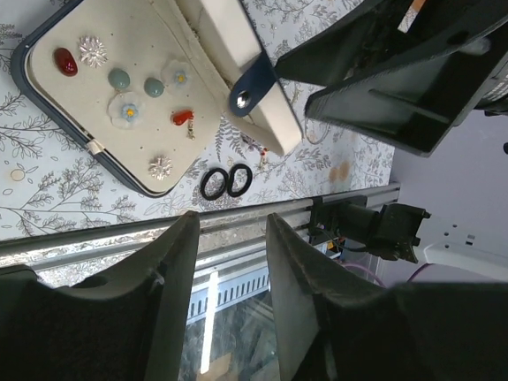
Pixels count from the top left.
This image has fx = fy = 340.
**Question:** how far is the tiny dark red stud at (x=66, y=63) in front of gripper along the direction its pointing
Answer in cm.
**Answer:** Around 12.1 centimetres to go.

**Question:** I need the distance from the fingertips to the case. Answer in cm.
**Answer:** That's about 18.9 centimetres.

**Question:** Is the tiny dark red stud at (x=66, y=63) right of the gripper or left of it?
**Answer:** I'm going with left.

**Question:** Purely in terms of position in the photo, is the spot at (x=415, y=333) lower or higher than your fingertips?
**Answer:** The spot at (x=415, y=333) is lower in the photo.

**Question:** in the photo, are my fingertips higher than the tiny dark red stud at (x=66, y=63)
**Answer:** No.

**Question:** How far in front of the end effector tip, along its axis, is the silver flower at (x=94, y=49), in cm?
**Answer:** I'd say 13.8 centimetres.

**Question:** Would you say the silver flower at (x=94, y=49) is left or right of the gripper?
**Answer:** Going by the photo, left.

